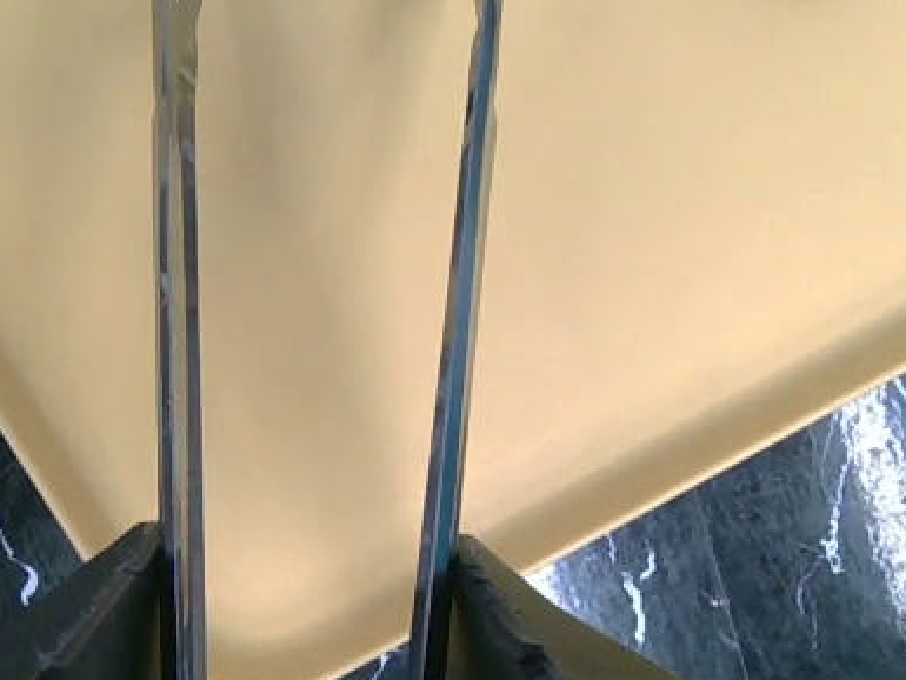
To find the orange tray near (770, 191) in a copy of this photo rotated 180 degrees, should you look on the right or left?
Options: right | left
left
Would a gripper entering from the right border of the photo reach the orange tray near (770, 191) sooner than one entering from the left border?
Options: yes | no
yes
